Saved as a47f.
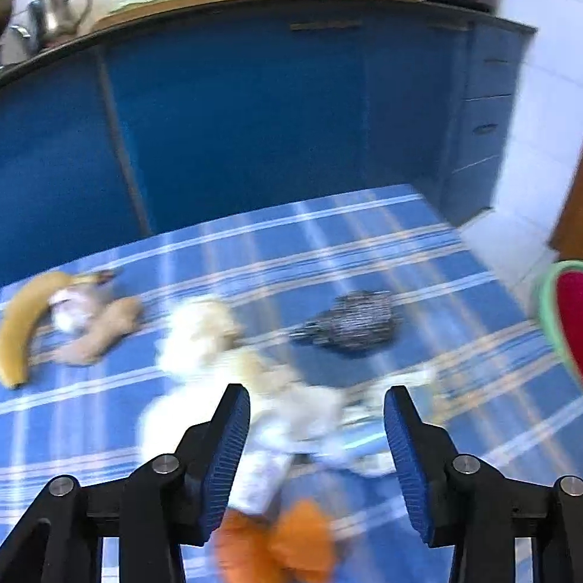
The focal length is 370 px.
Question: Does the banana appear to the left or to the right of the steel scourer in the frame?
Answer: left

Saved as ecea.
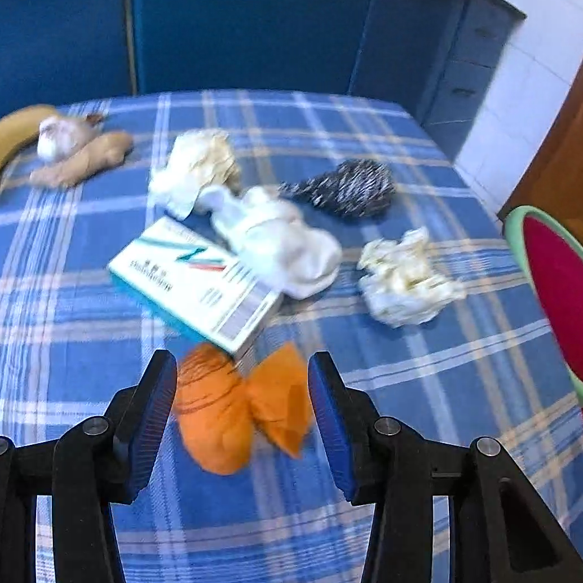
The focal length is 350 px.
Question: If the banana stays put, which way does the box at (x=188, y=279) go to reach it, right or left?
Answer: left

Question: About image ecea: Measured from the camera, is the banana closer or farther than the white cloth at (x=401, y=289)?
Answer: farther

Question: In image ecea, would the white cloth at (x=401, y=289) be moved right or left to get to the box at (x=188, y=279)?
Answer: left

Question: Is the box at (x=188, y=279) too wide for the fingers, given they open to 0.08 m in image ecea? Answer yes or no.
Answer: no

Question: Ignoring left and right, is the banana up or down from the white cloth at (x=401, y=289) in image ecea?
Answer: up

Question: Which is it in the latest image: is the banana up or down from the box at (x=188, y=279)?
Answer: up

